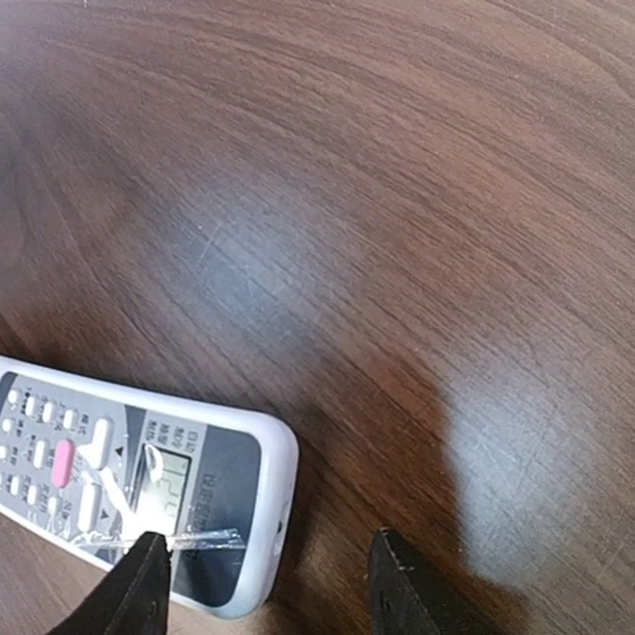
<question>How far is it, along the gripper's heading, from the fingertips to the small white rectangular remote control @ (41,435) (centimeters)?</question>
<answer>3.6 cm.</answer>
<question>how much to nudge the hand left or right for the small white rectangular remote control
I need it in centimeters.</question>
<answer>7.0 cm to the left.</answer>
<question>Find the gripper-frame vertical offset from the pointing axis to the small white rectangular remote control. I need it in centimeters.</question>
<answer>0.3 cm up.</answer>
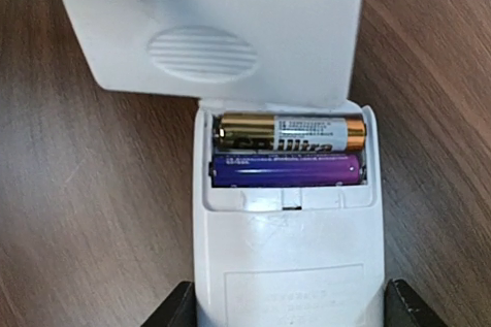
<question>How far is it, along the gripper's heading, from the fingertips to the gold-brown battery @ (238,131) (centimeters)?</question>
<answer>2.5 cm.</answer>
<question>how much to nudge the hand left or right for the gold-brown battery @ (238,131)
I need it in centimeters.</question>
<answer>1.5 cm to the left.</answer>
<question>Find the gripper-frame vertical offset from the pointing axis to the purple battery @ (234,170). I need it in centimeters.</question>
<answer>3.5 cm up.</answer>
